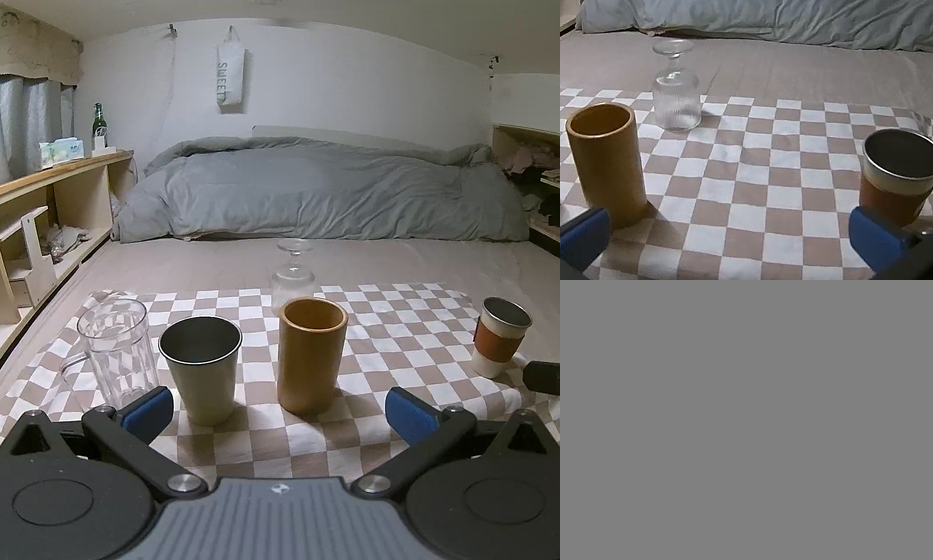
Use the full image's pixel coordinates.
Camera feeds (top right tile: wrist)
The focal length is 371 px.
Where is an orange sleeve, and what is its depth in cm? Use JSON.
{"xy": [892, 201], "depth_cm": 30.7}
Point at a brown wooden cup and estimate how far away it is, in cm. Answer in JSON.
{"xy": [606, 164], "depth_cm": 33.3}
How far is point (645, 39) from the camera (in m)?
1.140
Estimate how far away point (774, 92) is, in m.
0.825
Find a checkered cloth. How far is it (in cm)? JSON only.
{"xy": [764, 181], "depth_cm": 44.4}
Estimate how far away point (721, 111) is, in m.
0.590
